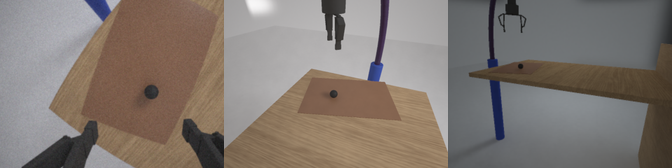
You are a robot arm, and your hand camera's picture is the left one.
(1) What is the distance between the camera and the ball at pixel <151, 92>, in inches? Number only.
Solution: 14.8
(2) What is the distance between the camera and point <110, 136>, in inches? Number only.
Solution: 18.0
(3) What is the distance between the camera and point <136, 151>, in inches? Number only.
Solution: 17.9
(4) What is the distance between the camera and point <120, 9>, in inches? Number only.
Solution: 15.3
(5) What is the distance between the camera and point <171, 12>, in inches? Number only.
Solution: 14.5
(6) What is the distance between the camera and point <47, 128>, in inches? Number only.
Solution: 57.7
